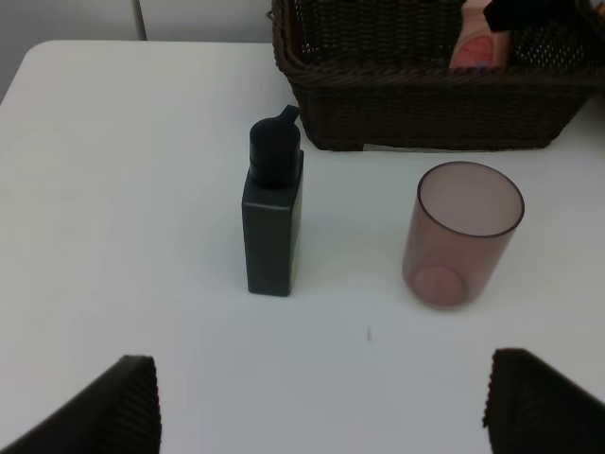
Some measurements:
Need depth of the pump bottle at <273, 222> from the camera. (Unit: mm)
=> Approximately 372 millimetres
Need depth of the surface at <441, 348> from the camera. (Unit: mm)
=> Approximately 416 millimetres
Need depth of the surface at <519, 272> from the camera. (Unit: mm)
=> Approximately 461 millimetres
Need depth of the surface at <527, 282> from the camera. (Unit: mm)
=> Approximately 455 millimetres
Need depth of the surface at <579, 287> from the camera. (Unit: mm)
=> Approximately 453 millimetres
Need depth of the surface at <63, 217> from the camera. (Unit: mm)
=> Approximately 489 millimetres
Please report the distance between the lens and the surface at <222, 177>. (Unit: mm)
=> Approximately 524 millimetres
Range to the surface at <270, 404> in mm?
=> Approximately 386 millimetres
